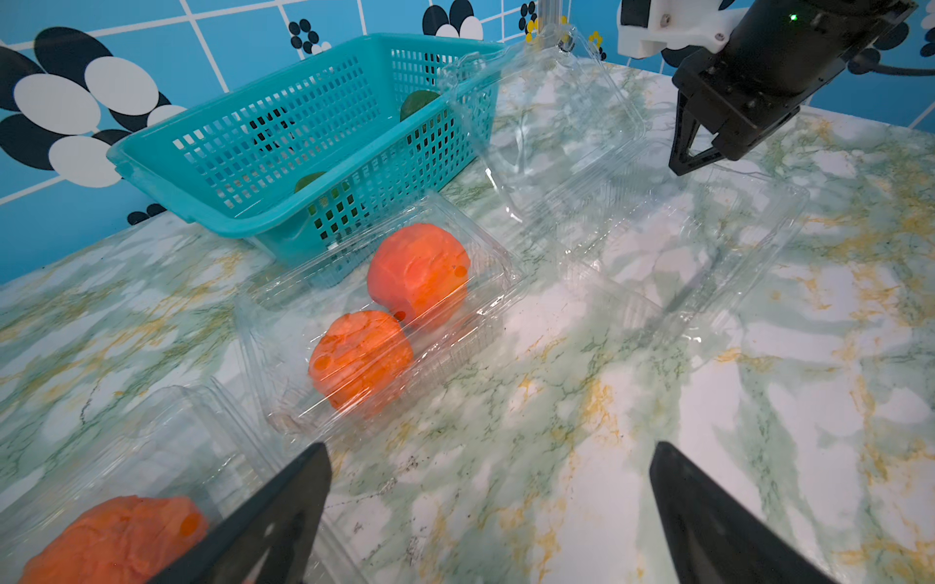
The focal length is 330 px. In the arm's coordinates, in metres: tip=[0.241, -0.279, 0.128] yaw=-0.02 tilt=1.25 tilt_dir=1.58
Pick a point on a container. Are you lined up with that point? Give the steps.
Container: pixel (287, 311)
Going straight down, the gripper lands at: (504, 533)
Offset right in the image ≈ -0.190 m
Offset up in the image ≈ 0.157 m
Image right, in the arm's axes = (cos(yaw), sin(yaw)) = (cos(-0.02), sin(-0.02)) = (1.000, -0.020)
Image up, in the arm's axes = (-sin(yaw), cos(yaw)) = (0.020, 1.000)
Move = offset right × image right + offset up × image up = -0.190 × (1.000, -0.020) + 0.157 × (0.020, 1.000) = (-0.187, 0.161) m
Goal = tip + move = (0.241, -0.279) + (-0.187, 0.161) = (0.054, -0.118) m
Length of the move = √((-0.187)² + 0.161²) = 0.247 m
Lined up (within 0.02 m)? 0.247 ≥ 0.02, so no
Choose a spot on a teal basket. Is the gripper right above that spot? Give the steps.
Teal basket: pixel (222, 163)
Going straight down, the gripper lands at: (504, 533)
Offset right in the image ≈ -0.303 m
Offset up in the image ≈ 0.316 m
Image right, in the arm's axes = (cos(yaw), sin(yaw)) = (cos(-0.02), sin(-0.02)) = (1.000, -0.020)
Image up, in the arm's axes = (-sin(yaw), cos(yaw)) = (0.020, 1.000)
Move = offset right × image right + offset up × image up = -0.303 × (1.000, -0.020) + 0.316 × (0.020, 1.000) = (-0.297, 0.322) m
Goal = tip + move = (0.241, -0.279) + (-0.297, 0.322) = (-0.056, 0.043) m
Length of the move = √((-0.297)² + 0.322²) = 0.438 m
Lined up (within 0.02 m)? 0.438 ≥ 0.02, so no
